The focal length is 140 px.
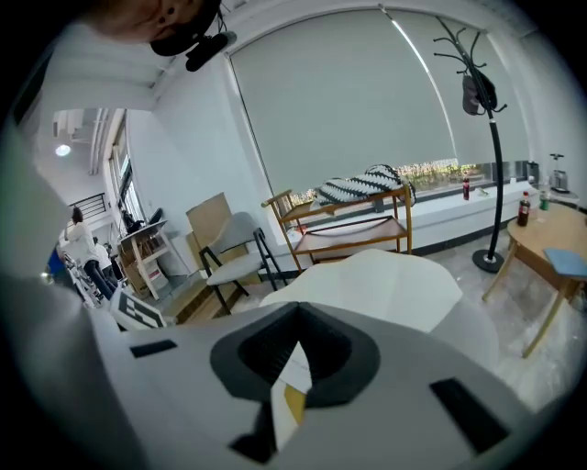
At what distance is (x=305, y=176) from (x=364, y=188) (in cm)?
75.9

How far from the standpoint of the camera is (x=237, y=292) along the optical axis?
1.345m

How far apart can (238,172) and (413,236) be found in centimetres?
161.6

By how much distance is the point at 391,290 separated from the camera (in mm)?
481

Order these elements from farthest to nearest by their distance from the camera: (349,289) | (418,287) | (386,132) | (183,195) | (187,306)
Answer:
(183,195) > (187,306) > (386,132) > (349,289) > (418,287)

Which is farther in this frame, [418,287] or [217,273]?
[217,273]

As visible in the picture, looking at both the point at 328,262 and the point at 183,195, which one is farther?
the point at 183,195

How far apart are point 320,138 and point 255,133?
63.3 cm

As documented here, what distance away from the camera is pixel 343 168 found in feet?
3.572

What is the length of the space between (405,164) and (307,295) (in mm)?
1283

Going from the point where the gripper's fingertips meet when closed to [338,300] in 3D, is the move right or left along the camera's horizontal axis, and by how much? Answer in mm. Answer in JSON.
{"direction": "right", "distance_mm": 193}

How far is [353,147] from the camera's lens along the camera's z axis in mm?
996

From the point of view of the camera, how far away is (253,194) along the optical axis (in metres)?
1.168

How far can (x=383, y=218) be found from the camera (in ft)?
2.911

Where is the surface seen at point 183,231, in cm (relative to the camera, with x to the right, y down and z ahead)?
(-157.0, -5.6, 160.4)

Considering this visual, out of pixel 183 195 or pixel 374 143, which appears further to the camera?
pixel 183 195

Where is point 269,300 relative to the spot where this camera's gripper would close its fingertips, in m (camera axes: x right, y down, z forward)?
(-0.128, 0.256, 0.512)

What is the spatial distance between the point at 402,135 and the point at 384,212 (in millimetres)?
703

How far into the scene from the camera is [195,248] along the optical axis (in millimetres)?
1607

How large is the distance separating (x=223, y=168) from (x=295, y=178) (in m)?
0.697

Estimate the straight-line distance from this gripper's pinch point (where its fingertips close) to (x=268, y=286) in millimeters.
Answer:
1440

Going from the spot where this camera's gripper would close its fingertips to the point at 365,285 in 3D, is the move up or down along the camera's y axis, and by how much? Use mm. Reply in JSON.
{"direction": "down", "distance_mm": 159}

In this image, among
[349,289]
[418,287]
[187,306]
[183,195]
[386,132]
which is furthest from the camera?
[183,195]

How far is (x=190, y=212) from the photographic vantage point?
138.0 cm

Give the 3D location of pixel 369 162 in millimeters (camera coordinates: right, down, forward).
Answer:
(603, -614, 1014)

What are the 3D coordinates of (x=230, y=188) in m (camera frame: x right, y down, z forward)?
(-0.632, -0.446, 1.200)

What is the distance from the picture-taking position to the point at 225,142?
1.043 metres
